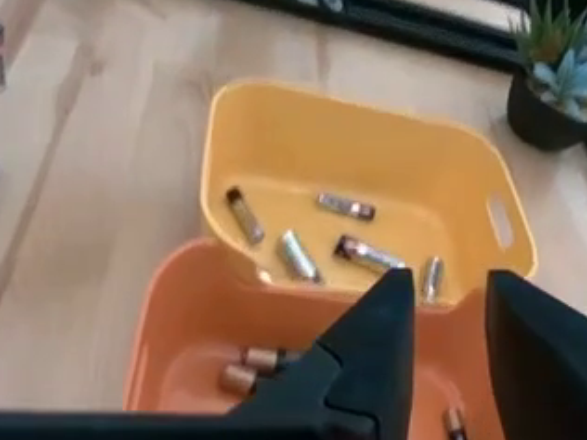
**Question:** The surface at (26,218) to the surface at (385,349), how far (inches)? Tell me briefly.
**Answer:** The surface at (26,218) and the surface at (385,349) sit about 13 inches from each other.

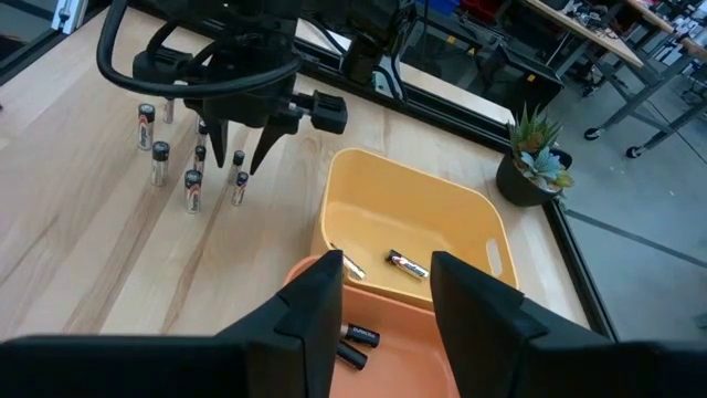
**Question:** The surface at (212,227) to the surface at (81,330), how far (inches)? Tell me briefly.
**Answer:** The surface at (212,227) and the surface at (81,330) sit about 5 inches from each other.

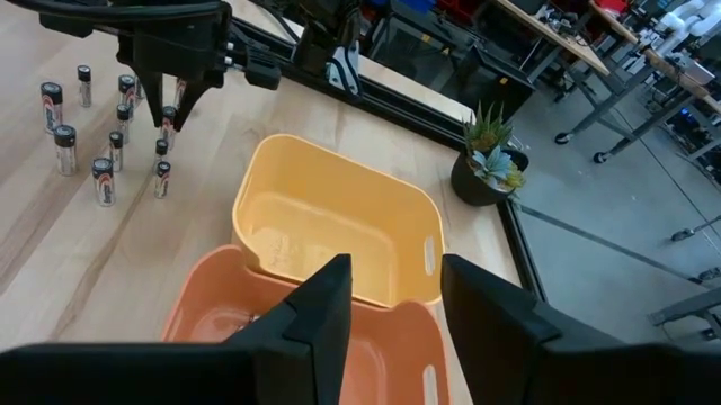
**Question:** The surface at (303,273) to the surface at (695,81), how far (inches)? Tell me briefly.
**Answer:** The surface at (303,273) and the surface at (695,81) sit about 150 inches from each other.

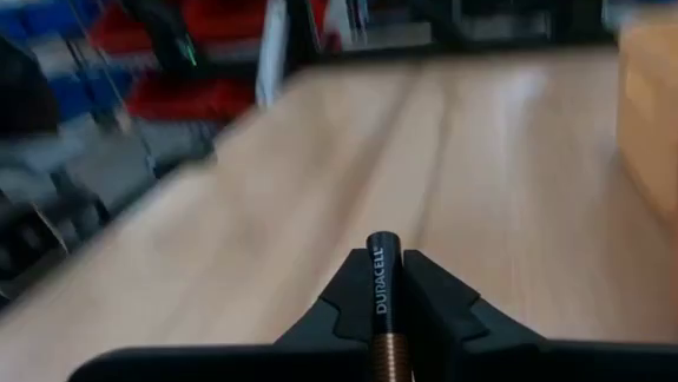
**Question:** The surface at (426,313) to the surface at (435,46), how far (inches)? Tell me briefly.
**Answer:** The surface at (426,313) and the surface at (435,46) sit about 19 inches from each other.

